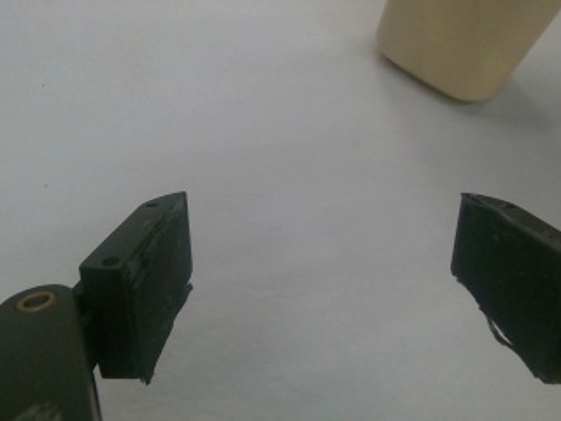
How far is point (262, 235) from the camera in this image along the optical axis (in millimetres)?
160

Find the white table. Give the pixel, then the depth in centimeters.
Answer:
[86,113], 18.3 centimeters

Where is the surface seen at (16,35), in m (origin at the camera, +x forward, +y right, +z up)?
(0.206, -0.143, 0.095)

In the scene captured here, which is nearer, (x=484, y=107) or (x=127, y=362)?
(x=127, y=362)

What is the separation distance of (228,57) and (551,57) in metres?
0.242

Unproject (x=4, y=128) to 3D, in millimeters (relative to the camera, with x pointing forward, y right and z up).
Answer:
(171, -124, 37)

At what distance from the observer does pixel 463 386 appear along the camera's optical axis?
137 millimetres

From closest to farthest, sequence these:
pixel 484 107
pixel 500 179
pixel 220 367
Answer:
pixel 220 367
pixel 500 179
pixel 484 107

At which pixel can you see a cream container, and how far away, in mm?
(465, 41), 198 mm

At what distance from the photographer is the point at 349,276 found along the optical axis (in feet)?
0.511

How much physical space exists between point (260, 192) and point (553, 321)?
12.3 cm

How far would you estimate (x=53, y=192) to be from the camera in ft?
0.517

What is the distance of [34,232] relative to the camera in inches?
5.76

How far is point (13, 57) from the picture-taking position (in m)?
0.197

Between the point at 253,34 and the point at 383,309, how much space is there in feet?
0.605

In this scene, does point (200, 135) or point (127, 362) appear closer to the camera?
point (127, 362)

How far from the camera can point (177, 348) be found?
13.1cm

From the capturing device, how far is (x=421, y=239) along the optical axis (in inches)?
6.74

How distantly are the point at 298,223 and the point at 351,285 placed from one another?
0.113 feet
